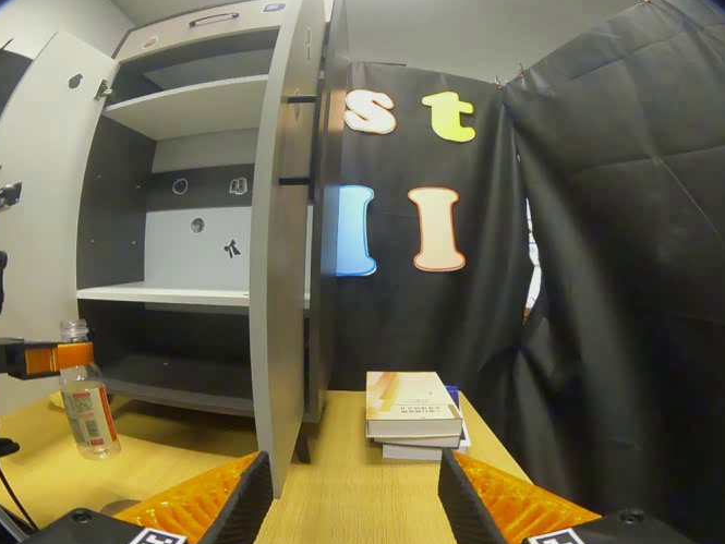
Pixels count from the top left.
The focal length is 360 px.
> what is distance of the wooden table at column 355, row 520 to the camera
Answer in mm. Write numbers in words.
three hundred ninety-two millimetres
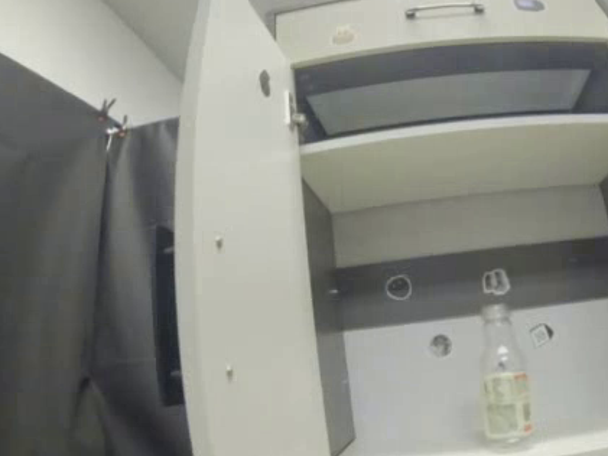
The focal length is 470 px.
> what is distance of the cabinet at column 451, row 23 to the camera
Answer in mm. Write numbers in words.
six hundred forty-eight millimetres
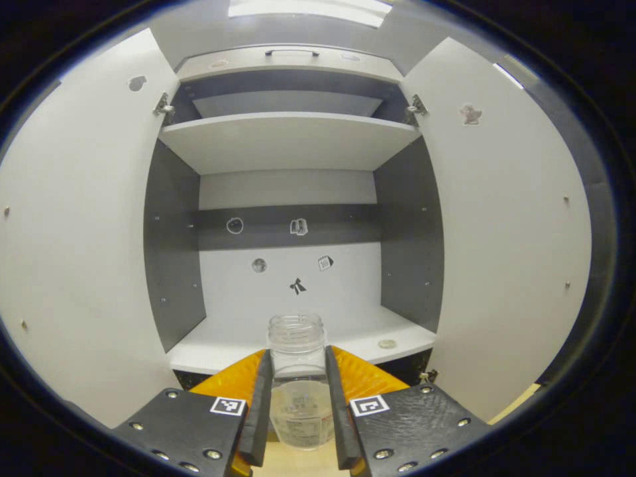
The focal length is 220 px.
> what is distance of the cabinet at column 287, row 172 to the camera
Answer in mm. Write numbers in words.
five hundred sixty-six millimetres
